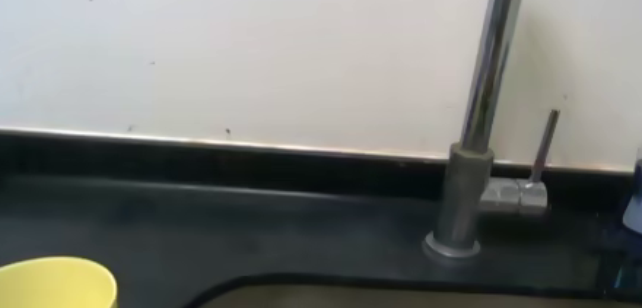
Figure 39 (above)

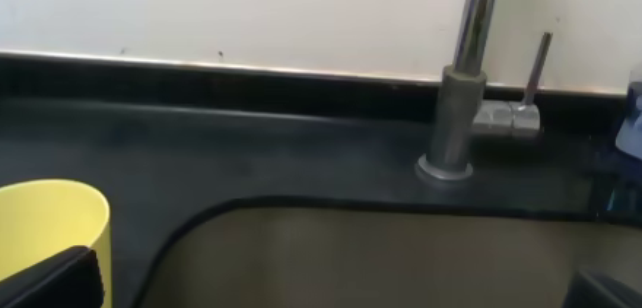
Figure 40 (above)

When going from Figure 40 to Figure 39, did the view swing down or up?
Up.
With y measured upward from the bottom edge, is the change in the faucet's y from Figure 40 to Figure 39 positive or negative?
Negative.
